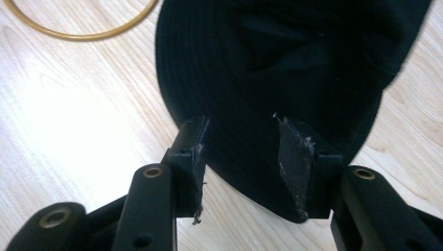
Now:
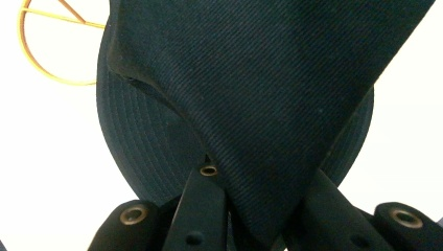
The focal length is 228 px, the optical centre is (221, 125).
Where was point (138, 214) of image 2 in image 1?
on the gripper
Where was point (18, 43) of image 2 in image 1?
out of view
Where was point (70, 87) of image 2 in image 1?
[62, 42]
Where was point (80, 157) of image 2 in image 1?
[72, 128]
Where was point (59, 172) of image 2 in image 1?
[40, 146]
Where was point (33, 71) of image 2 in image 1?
[12, 20]
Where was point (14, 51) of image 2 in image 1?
out of view
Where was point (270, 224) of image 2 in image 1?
moved
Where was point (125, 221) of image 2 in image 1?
on the gripper
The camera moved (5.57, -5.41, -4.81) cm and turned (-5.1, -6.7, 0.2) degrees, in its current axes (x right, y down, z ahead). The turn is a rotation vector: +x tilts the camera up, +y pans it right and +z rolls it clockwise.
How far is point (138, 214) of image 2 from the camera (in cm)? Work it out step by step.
In image 1: it moves with the camera, so can't triangulate
Depth ~ 6.3 cm
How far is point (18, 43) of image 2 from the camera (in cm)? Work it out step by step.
In image 1: out of view, so can't triangulate
Depth ~ 28.1 cm
